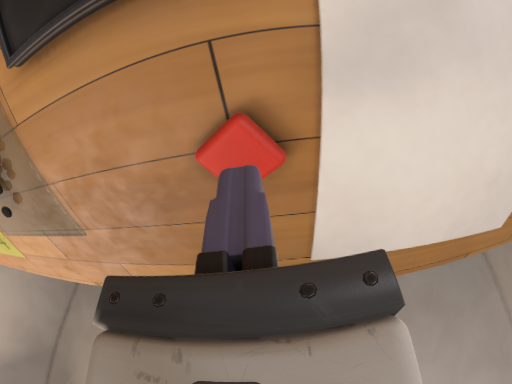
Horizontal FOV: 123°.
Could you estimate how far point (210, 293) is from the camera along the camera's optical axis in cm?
6.2

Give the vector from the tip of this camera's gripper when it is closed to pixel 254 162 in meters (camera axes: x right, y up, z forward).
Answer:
(0.005, 0.022, 0.037)

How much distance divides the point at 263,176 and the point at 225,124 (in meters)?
0.049

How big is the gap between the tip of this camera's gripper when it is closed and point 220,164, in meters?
0.048

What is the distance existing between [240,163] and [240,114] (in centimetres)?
3.6

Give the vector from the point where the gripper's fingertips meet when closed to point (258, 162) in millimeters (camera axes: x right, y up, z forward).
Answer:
(8, 22, 37)

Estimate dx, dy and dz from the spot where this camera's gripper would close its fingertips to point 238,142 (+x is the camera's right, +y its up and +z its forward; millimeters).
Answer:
(-6, 34, 27)

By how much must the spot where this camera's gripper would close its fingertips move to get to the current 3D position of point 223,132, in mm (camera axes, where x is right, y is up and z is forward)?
(-16, 40, 23)

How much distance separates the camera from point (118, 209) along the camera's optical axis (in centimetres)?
22.8

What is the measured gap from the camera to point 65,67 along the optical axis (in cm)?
12.5

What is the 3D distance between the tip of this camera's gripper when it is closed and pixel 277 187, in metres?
0.075

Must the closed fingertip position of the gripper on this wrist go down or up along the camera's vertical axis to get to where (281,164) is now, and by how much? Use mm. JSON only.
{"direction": "up", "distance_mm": 21}

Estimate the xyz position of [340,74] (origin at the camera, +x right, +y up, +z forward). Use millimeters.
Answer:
(54, 75, 133)

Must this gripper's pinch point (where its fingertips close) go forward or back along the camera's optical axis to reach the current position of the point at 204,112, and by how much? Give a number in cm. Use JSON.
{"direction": "forward", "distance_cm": 2.6}

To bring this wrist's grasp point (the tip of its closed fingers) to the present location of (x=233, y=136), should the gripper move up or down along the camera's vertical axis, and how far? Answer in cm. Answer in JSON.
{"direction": "up", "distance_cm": 3.8}

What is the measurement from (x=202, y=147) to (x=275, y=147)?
0.052 m

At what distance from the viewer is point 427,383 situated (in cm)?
102.5

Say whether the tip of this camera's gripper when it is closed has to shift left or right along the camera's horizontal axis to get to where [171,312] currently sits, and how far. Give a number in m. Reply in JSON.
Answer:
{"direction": "left", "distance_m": 0.018}

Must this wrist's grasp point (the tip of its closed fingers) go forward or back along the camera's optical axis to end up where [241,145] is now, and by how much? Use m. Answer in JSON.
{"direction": "forward", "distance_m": 0.028}

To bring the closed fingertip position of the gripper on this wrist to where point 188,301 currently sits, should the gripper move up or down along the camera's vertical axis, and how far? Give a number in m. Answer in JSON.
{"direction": "down", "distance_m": 0.030}
